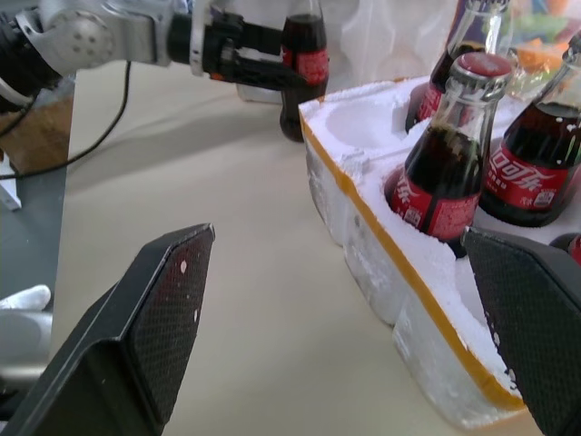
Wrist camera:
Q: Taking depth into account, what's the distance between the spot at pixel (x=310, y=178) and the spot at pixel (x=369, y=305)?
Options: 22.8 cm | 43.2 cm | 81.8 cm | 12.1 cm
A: 12.1 cm
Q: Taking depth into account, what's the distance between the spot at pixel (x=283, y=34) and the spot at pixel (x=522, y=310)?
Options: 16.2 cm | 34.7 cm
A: 34.7 cm
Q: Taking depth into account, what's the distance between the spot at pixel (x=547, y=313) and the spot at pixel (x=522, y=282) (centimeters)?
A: 0.9 cm
